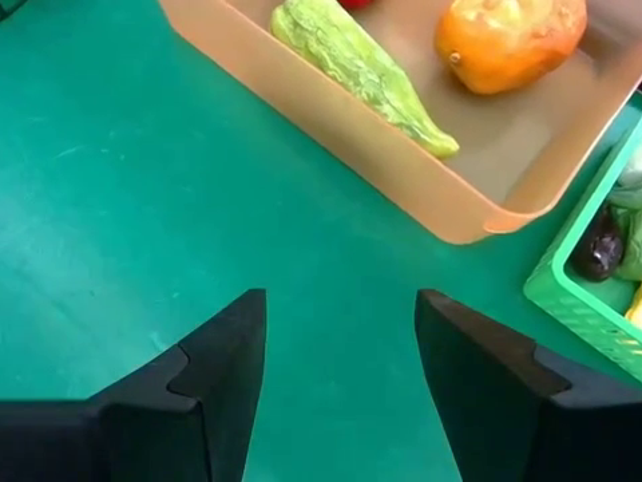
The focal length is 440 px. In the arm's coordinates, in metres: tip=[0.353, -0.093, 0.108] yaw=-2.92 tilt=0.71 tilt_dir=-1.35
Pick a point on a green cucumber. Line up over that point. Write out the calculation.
Green cucumber: at (361, 67)
Where the gripper would land: (331, 355)
Gap right in the image ≈ 0.015 m
Gap up in the image ≈ 0.134 m
Image right, in the arm's axes = (cos(yaw), sin(yaw)) = (cos(-2.92), sin(-2.92)) = (-0.976, -0.220)
Image up, in the arm's axes = (-sin(yaw), cos(yaw)) = (0.220, -0.976)
Move = gap right × image right + gap up × image up = 0.015 × (-0.976, -0.220) + 0.134 × (0.220, -0.976) = (0.015, -0.134) m
Goal = tip + move = (0.353, -0.093) + (0.015, -0.134) = (0.368, -0.227) m
Distance to move = √(0.015² + (-0.134)²) = 0.135 m
Already lined up (within 0.02 m)? 0.135 ≥ 0.02, so no
